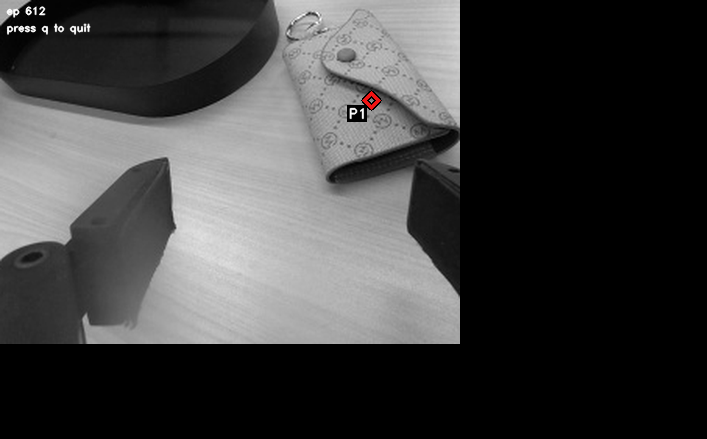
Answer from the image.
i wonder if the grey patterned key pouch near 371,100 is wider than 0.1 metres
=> No.
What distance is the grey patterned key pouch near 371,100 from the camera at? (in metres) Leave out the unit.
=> 0.17
